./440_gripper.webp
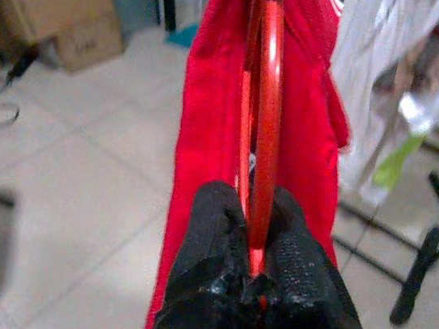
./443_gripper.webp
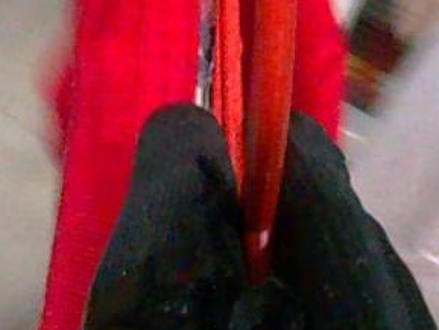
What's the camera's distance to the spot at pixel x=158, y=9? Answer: The spot at pixel x=158, y=9 lies at roughly 12.0 centimeters from the camera.
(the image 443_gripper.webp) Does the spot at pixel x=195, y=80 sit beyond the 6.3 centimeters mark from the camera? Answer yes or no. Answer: Yes.
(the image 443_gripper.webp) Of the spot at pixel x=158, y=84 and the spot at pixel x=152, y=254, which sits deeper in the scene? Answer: When the spot at pixel x=158, y=84 and the spot at pixel x=152, y=254 are compared by camera distance, the farther is the spot at pixel x=158, y=84.
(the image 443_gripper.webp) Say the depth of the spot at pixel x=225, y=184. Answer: The picture puts the spot at pixel x=225, y=184 at a depth of 7.3 centimeters.
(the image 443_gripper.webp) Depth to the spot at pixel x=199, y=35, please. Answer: Measured from the camera, the spot at pixel x=199, y=35 is 12.0 centimeters away.
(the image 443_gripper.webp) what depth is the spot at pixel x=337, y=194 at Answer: The depth at the spot at pixel x=337, y=194 is 7.3 centimeters.
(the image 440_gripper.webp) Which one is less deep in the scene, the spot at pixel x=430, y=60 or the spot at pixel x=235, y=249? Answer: Looking at the spot at pixel x=430, y=60 and the spot at pixel x=235, y=249, the camera sits closer to the spot at pixel x=235, y=249.
